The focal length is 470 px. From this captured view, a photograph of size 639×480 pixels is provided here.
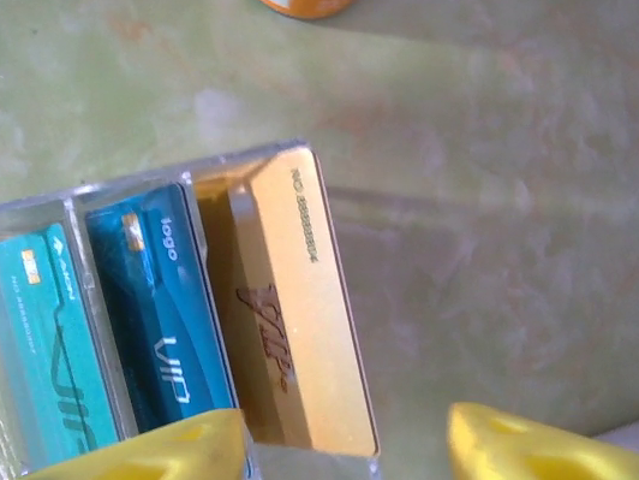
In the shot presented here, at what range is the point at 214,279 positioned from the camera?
0.482 feet

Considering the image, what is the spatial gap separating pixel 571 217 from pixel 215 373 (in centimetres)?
16.7

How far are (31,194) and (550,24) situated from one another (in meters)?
0.224

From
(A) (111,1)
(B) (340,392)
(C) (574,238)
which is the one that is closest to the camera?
(B) (340,392)

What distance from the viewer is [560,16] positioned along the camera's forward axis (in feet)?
0.661

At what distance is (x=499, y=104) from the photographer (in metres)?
0.199

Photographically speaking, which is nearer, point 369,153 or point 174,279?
point 174,279

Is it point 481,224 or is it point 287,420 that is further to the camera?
point 481,224

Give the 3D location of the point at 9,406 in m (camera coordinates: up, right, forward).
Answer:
(-0.062, -0.116, 0.178)

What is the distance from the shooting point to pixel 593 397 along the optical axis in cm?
20.9

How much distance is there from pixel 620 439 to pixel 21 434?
0.807 feet

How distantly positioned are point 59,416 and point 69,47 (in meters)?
0.132

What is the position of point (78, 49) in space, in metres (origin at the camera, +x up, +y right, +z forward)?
(0.071, -0.090, 0.177)

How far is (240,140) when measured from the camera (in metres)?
0.186

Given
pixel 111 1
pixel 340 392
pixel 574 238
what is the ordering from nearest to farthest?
pixel 340 392, pixel 111 1, pixel 574 238

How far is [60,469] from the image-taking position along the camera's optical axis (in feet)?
0.226

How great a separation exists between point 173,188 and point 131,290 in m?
0.040

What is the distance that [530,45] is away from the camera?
200 mm

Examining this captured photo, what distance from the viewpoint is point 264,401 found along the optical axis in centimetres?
14.4

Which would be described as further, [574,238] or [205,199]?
[574,238]

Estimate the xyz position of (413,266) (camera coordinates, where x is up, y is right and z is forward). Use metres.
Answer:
(-0.011, 0.040, 0.196)

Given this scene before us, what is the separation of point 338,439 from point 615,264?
0.521 ft

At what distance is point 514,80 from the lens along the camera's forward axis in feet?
0.655
